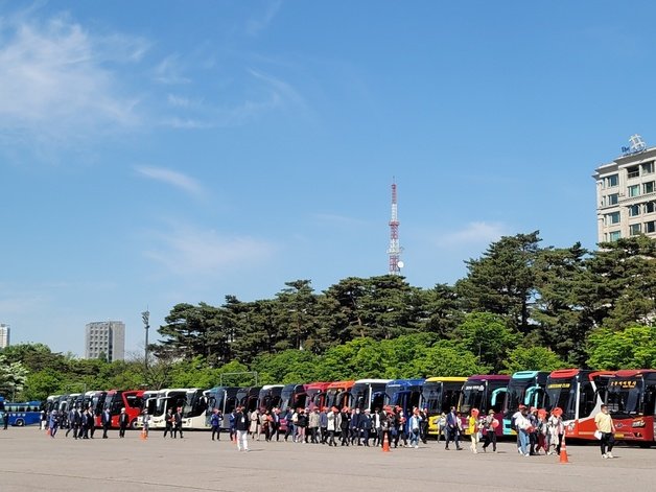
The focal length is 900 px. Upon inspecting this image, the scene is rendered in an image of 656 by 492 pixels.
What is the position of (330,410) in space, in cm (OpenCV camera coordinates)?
(11, 696, 3797)

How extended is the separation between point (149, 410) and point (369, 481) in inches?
1793

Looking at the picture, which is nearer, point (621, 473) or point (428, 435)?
point (621, 473)

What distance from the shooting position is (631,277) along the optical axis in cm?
6469

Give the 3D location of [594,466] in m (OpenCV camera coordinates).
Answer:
(6.85, 5.66, 22.97)

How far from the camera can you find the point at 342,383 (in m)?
49.9

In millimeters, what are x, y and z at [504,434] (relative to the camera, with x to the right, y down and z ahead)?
(7742, 8271, 39375)

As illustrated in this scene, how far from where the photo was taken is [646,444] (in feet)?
113

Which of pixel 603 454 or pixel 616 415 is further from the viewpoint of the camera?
pixel 616 415

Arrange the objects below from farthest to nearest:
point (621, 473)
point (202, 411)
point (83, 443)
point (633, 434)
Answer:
1. point (202, 411)
2. point (83, 443)
3. point (633, 434)
4. point (621, 473)

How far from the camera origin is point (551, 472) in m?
20.8

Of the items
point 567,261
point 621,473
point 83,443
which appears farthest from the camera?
point 567,261

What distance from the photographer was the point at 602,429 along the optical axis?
25.5 metres

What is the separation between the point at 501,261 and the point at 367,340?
540 inches

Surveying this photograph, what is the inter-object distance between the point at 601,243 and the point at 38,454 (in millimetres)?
50704

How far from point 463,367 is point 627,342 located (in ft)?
42.0

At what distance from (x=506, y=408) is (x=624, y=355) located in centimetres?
1768

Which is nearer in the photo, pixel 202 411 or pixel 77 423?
pixel 77 423

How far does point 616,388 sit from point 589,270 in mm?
34527

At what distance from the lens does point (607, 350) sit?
54812 mm

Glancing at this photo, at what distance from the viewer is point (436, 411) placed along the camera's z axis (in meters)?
42.6

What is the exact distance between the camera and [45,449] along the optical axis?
35.9 metres

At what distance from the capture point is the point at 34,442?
44406 millimetres
